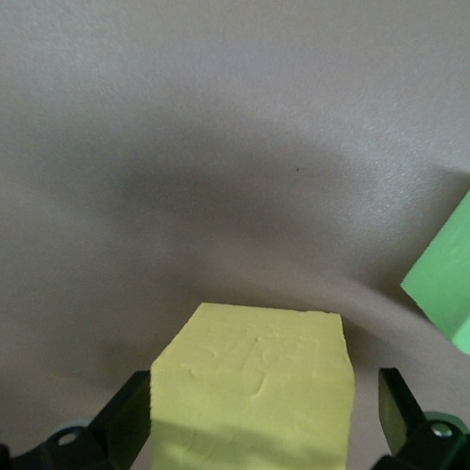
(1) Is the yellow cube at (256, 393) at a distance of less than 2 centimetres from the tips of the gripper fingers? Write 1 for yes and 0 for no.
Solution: 0
